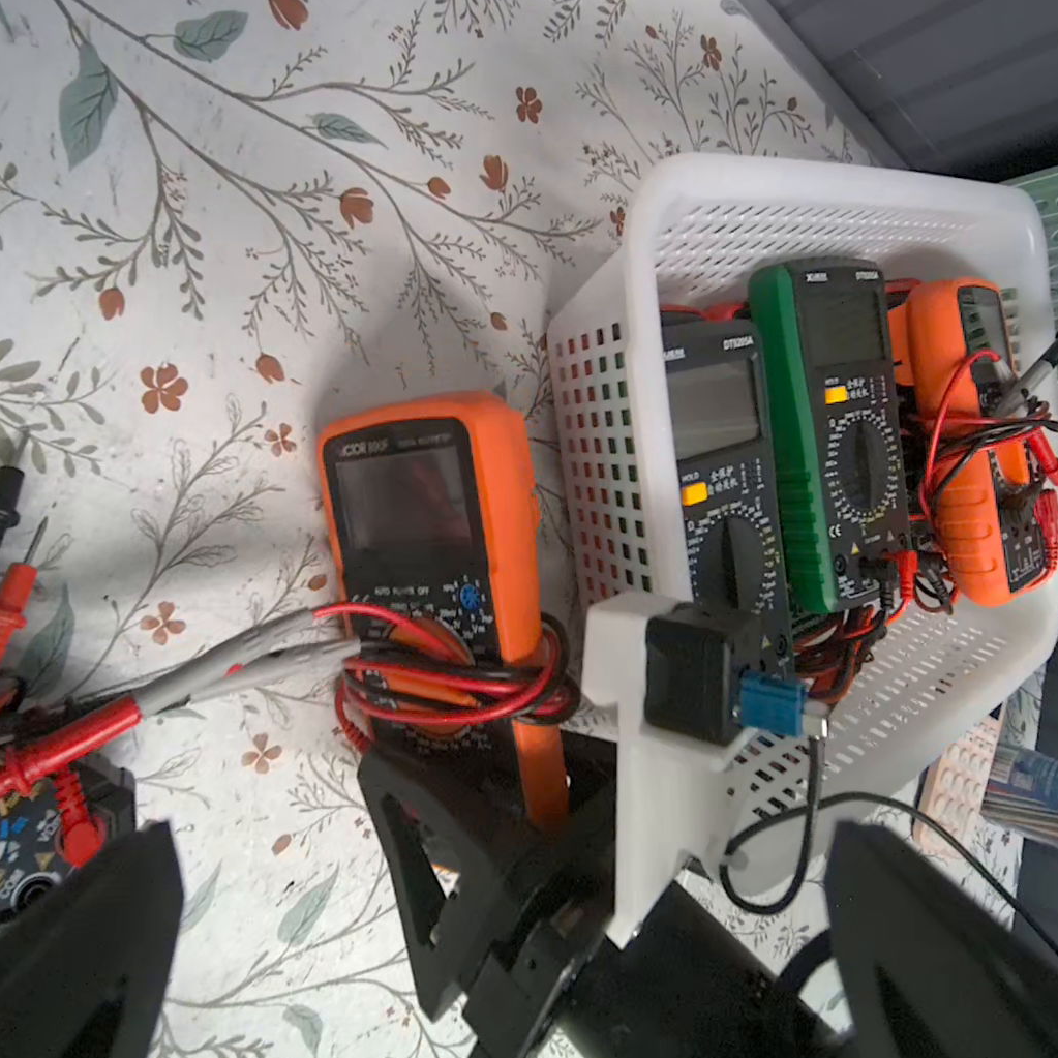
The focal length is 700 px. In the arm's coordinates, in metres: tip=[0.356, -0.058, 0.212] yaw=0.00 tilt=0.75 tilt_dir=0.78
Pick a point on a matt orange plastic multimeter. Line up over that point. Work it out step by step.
Matt orange plastic multimeter: pixel (428, 472)
Where the gripper would land: (201, 632)
Error right in the picture ≈ 0.056 m
Error up in the picture ≈ 0.054 m
Picture right, in the arm's axes = (cos(yaw), sin(yaw)) = (cos(0.00), sin(0.00)) = (1.000, 0.000)
Picture up, in the arm's axes = (-sin(yaw), cos(yaw)) = (0.000, 1.000)
Move = error right × picture right + error up × picture up = 0.056 × (1.000, 0.000) + 0.054 × (0.000, 1.000) = (0.056, 0.054) m
Goal = tip + move = (0.356, -0.058) + (0.056, 0.054) = (0.412, -0.004) m
Length of the move = √(0.056² + 0.054²) = 0.078 m
Lined up before moving (within 0.02 m)? 0.078 ≥ 0.02, so no
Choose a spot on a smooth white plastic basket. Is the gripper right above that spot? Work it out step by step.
Smooth white plastic basket: pixel (725, 213)
Where the gripper would land: (201, 632)
Error right in the picture ≈ 0.174 m
Error up in the picture ≈ 0.151 m
Picture right, in the arm's axes = (cos(yaw), sin(yaw)) = (cos(0.00), sin(0.00)) = (1.000, 0.000)
Picture up, in the arm's axes = (-sin(yaw), cos(yaw)) = (0.000, 1.000)
Move = error right × picture right + error up × picture up = 0.174 × (1.000, 0.000) + 0.151 × (0.000, 1.000) = (0.174, 0.151) m
Goal = tip + move = (0.356, -0.058) + (0.174, 0.151) = (0.530, 0.093) m
Length of the move = √(0.174² + 0.151²) = 0.230 m
Lined up (within 0.02 m)? 0.230 ≥ 0.02, so no
